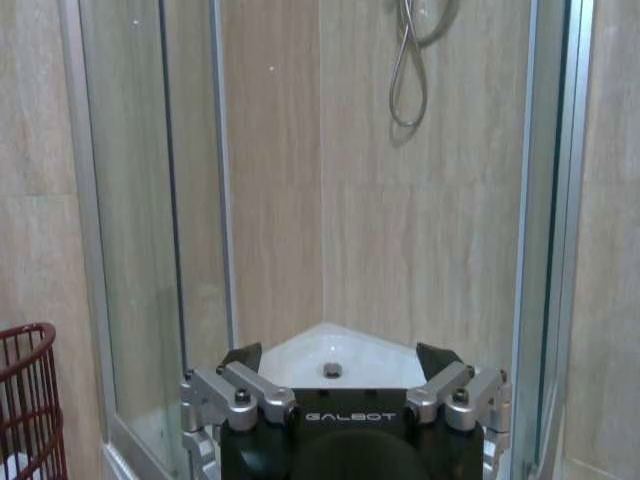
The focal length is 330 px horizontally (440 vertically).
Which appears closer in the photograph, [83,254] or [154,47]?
[154,47]

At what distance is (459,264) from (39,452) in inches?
42.12

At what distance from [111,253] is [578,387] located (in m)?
1.210

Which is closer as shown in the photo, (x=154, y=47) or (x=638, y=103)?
(x=154, y=47)

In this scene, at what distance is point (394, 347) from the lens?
1.175 m

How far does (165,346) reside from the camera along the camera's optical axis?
565 millimetres

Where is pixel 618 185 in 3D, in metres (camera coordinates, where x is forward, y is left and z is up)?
(0.776, -0.724, 0.113)

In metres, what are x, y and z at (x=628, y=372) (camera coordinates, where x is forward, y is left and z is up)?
(0.800, -0.770, -0.235)

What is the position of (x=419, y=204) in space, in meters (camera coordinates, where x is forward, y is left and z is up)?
(1.084, -0.331, 0.108)

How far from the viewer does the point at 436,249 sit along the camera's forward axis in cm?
105.9

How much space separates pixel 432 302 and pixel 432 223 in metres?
0.199

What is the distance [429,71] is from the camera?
102.5 centimetres

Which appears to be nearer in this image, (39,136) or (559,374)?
(39,136)

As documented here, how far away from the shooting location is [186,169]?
1.586ft

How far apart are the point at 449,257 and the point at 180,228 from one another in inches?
32.53

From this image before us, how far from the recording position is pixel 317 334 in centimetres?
129.7

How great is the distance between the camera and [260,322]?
1139 mm

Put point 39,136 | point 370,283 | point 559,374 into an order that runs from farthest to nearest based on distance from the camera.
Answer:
1. point 370,283
2. point 559,374
3. point 39,136

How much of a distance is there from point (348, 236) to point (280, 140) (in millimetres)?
378

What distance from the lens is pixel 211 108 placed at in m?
0.459

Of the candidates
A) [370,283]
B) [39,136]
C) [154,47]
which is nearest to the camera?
[154,47]

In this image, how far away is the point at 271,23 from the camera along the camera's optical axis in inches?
43.08

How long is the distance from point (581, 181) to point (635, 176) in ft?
0.327
